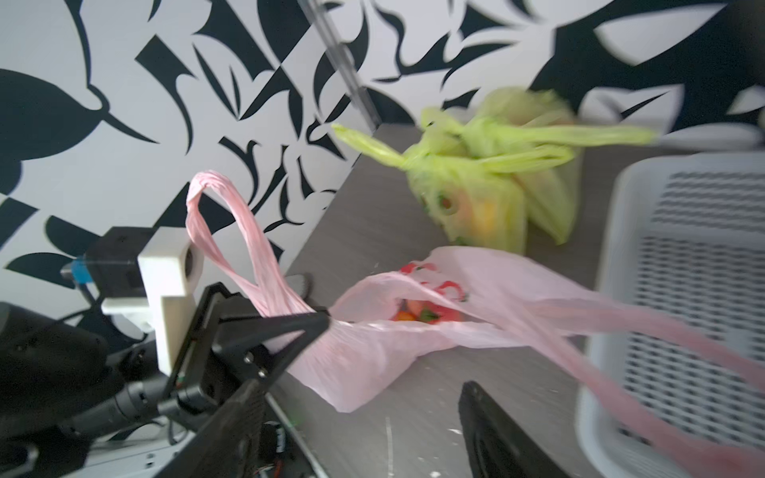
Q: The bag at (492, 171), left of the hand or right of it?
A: I'm going with right.
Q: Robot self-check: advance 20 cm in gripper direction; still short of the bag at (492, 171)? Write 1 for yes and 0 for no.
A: 1
